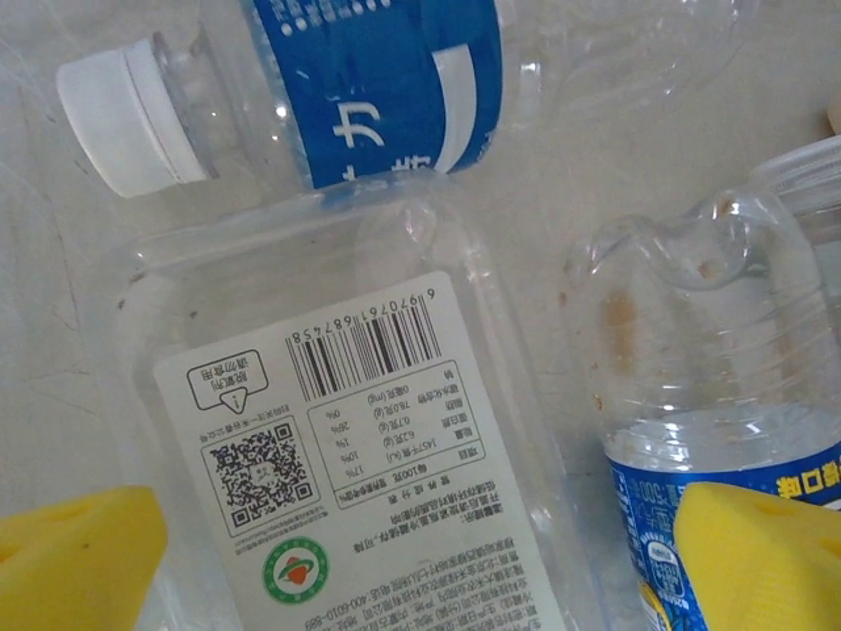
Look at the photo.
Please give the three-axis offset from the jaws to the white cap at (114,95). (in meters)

0.060 metres left / 0.067 metres up / 0.043 metres forward

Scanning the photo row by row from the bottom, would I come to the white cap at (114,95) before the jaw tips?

no

